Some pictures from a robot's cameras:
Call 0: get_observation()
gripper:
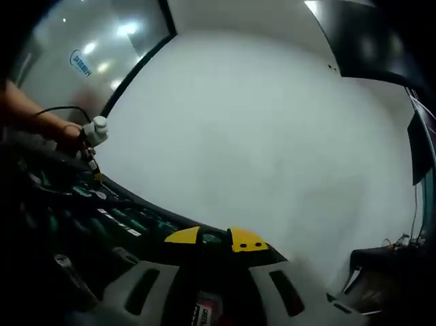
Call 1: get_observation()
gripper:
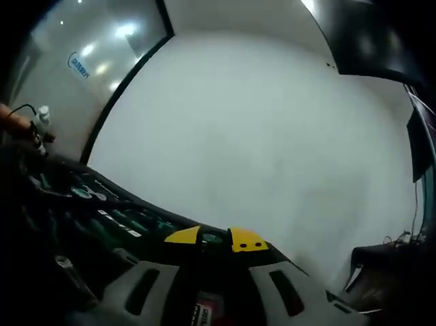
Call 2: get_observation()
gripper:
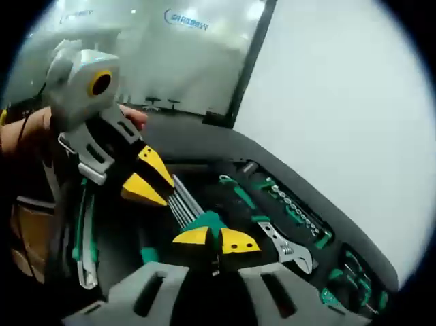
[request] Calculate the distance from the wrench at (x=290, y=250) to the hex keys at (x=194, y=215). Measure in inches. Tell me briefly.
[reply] Straight line: 4.8 in.
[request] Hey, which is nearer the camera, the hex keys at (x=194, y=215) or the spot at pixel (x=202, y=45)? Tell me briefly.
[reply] Going with the hex keys at (x=194, y=215).
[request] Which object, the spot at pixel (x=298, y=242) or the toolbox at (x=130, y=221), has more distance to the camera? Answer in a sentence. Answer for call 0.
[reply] The spot at pixel (x=298, y=242) sits farther back.
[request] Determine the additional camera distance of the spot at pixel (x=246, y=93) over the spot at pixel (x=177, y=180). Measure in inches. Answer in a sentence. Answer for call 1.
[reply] That's about 4.1 in.
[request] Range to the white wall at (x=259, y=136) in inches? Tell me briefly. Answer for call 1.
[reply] Approximately 27.3 in.
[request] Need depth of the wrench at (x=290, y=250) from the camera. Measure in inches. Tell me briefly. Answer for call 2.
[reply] 5.3 in or so.
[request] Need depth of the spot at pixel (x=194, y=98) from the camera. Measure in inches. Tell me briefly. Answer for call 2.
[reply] 29.4 in.
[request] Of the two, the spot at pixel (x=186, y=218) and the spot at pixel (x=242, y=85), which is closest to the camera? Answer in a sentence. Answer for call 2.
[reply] That would be the spot at pixel (x=186, y=218).
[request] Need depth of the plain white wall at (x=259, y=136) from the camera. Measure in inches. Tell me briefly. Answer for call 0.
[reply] Approximately 27.4 in.
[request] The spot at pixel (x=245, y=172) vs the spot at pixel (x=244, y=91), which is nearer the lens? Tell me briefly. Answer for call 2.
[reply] the spot at pixel (x=245, y=172)
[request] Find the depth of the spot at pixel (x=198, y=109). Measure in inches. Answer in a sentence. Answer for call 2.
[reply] That's 31.2 in.
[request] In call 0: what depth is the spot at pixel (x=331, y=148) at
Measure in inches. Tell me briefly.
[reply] Close to 25.4 in.
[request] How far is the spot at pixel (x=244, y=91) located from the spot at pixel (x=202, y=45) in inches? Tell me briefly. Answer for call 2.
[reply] ~14.6 in
